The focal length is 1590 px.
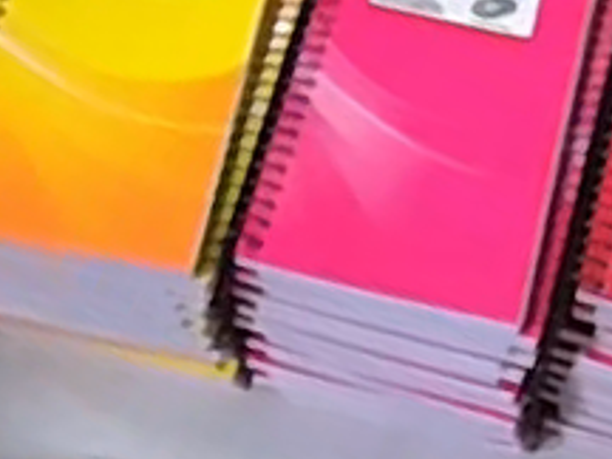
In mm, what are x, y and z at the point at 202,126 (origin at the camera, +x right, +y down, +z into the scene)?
(-29, -29, 456)

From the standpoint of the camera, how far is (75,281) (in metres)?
0.454

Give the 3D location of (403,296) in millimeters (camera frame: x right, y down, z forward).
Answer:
(27, 19, 439)

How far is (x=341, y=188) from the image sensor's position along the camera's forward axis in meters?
0.450

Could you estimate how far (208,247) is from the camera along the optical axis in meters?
0.444

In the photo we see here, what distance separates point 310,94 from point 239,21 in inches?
1.36

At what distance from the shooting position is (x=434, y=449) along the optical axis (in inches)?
19.88

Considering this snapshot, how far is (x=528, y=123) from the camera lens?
0.465m

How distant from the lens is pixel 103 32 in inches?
18.72

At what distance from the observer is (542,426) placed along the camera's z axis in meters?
0.501

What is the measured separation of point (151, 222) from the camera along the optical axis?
440 mm

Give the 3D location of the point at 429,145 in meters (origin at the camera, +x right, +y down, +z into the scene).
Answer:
(0.036, -0.024, 0.460)

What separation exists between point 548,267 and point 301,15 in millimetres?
110

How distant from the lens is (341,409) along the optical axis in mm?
513

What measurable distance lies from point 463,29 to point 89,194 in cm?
12.5
